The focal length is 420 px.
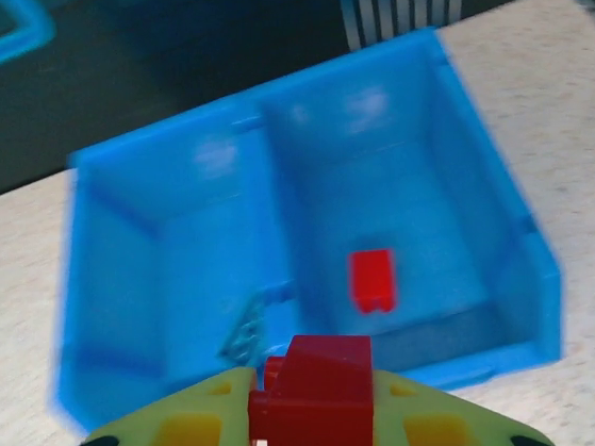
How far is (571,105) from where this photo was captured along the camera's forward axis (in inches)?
14.70

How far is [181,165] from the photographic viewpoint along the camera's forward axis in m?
0.367

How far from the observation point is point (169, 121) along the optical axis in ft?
1.101

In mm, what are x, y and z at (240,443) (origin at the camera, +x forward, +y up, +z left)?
(60, -33, 8)

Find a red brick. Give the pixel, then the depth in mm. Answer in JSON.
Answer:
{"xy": [374, 281], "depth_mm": 313}

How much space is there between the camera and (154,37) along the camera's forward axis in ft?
1.341

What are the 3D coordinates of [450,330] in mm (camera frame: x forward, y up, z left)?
(312, -82, -117)

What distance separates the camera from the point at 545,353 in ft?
0.783

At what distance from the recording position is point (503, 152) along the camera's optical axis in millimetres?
370

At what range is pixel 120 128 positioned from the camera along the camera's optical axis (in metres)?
0.492

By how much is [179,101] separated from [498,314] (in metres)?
0.390

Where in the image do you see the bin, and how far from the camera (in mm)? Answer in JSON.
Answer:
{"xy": [517, 286], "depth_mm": 251}

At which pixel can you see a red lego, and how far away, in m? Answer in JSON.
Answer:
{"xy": [314, 386], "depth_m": 0.080}

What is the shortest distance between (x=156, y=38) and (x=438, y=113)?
0.276 m

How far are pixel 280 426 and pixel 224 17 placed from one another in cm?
41.0

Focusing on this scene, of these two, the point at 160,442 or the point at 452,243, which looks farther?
the point at 452,243

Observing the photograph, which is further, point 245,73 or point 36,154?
point 36,154

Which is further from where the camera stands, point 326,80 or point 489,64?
point 489,64

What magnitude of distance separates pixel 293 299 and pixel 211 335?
15.1 centimetres

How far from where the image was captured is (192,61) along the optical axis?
43.8 centimetres
